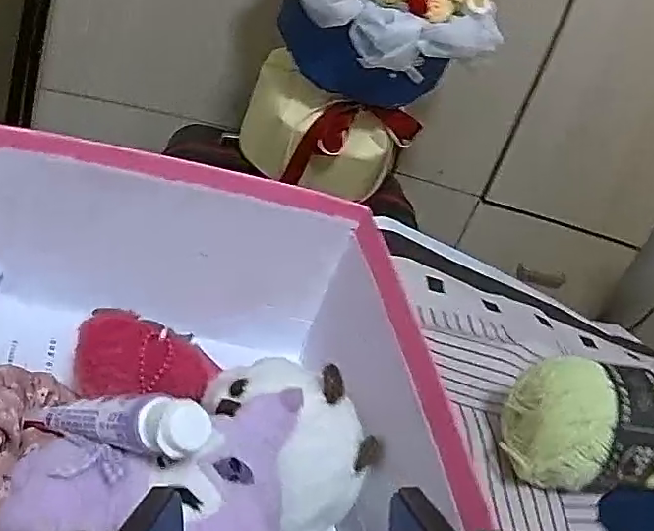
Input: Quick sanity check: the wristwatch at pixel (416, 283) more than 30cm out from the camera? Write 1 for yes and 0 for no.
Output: no wristwatch in this image
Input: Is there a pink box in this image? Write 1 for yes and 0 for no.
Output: 1
